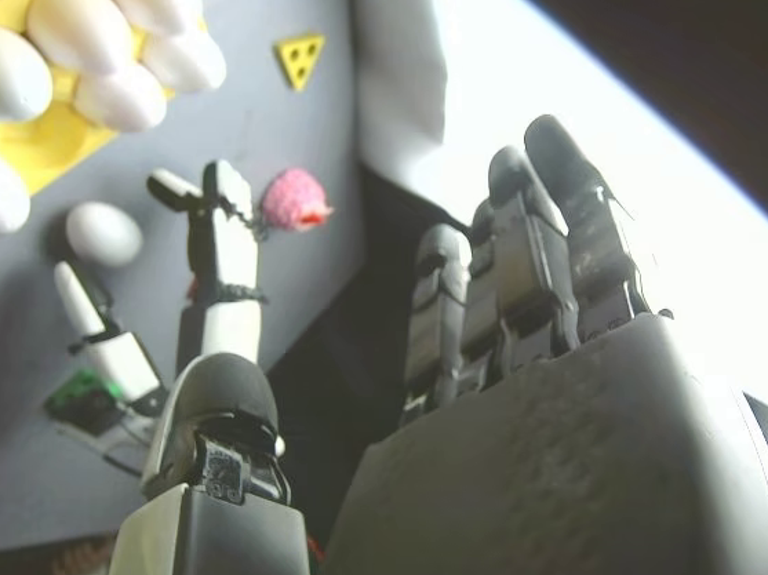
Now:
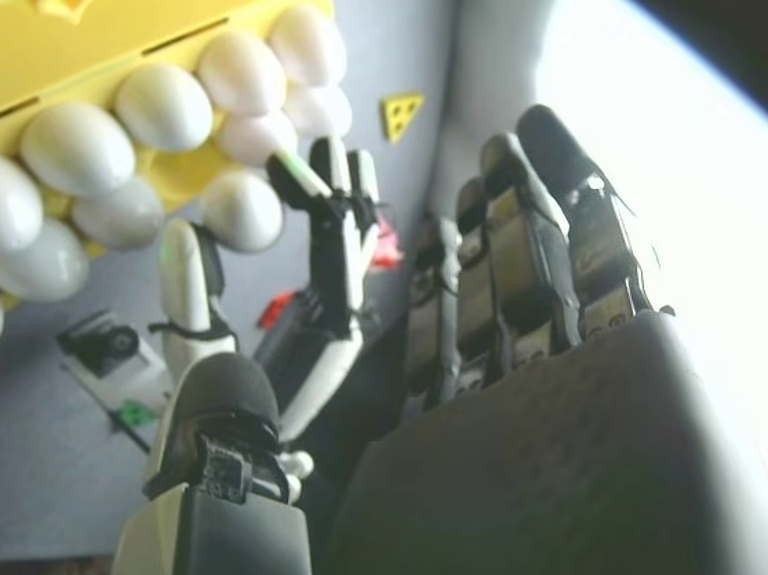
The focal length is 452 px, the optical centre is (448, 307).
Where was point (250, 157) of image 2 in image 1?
[114, 121]
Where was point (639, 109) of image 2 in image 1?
[544, 32]
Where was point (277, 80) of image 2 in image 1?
[122, 34]
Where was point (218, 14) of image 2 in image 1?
out of view
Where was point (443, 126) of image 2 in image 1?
[357, 67]
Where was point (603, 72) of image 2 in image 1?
out of view
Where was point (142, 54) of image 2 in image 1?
out of view
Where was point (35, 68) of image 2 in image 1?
out of view
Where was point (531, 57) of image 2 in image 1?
out of view
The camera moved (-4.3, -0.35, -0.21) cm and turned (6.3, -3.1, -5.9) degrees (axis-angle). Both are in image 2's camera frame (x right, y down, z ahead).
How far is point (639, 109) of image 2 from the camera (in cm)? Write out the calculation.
In image 1: (544, 32)
Lens distortion: small
With the camera's turn undone = (544, 32) rotated by (-6.3, 3.1, 5.9) degrees = (588, 104)
Parallax in x = 588 - 639 = -51 px
Pixels from centre = 588 - 448 = 140 px
Depth = (focal length * move right - pixels from centre * move ahead) / parallax = (452 * (-4.3) - 140 * (-0.21)) / (-51) = (-1943.6 - (-29.4)) / (-51) = -1914.2 / (-51) = 37.5 cm
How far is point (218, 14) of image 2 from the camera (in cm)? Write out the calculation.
In image 1: out of view, so can't triangulate
Estimated depth ≈ 21.9 cm
